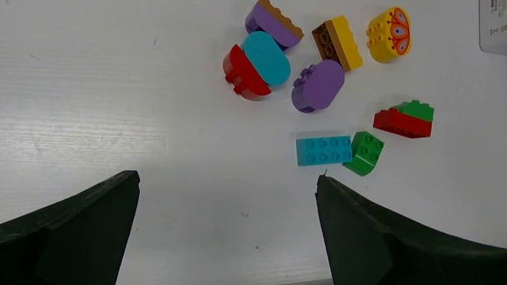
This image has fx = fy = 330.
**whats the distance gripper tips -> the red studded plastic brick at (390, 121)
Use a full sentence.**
The red studded plastic brick at (390, 121) lies roughly 0.315 m from the fingertips.

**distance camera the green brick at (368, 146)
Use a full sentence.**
The photo places the green brick at (368, 146) at a depth of 0.398 m.

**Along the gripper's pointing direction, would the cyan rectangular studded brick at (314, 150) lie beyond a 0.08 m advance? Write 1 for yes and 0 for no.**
1

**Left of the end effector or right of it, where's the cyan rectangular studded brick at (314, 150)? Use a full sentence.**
To grasp the cyan rectangular studded brick at (314, 150), the jaws have to slide right.

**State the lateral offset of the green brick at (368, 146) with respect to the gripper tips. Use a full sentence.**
The left/right displacement of the green brick at (368, 146) relative to the tool tip is 0.162 m right.

